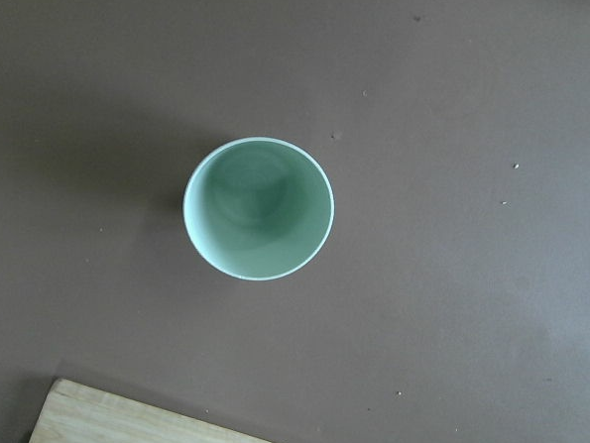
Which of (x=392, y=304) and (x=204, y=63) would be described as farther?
(x=392, y=304)

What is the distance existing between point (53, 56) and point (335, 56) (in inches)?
6.83

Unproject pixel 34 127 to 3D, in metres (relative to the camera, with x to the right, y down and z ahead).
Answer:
(-0.161, -0.058, 0.282)

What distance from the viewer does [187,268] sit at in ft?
1.049

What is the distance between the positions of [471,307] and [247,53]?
253 millimetres

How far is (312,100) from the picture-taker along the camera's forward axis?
0.994 ft

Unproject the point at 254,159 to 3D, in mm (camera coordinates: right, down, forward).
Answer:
(-27, -41, 304)

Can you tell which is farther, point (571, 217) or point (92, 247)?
point (571, 217)

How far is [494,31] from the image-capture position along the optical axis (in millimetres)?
309

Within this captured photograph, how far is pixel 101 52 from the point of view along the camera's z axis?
0.908ft

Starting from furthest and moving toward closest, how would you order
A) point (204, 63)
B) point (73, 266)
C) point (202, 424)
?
point (202, 424), point (73, 266), point (204, 63)

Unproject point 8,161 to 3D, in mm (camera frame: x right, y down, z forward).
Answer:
(-179, -38, 285)

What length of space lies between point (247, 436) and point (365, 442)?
0.333 feet

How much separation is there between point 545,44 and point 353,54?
13.6 cm

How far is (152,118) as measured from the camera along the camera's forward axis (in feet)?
0.954

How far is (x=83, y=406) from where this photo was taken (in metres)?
0.318

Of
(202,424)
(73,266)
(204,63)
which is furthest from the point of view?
(202,424)

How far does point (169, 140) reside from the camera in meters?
0.296

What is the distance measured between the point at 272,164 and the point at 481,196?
0.157 meters

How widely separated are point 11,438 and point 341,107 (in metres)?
0.337

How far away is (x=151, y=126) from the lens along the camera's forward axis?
0.958ft

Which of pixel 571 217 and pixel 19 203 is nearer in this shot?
pixel 19 203

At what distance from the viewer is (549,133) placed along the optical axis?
13.13 inches
